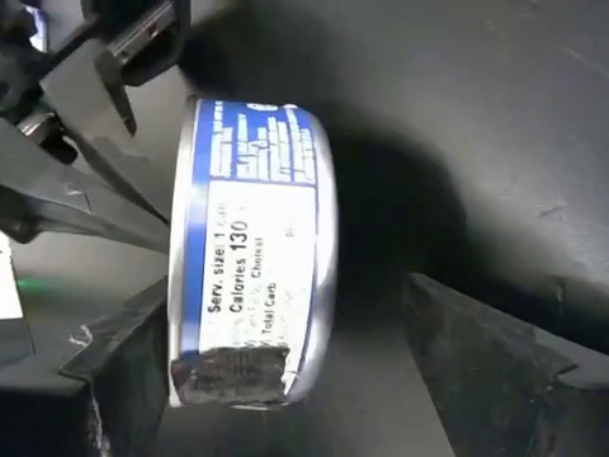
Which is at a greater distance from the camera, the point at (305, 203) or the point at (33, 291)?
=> the point at (33, 291)
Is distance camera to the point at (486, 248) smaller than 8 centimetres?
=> no
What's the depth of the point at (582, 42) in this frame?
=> 10.5 centimetres
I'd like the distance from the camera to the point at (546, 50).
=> 10.9 centimetres
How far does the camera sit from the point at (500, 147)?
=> 11.6 centimetres
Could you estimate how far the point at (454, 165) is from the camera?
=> 12.4 centimetres
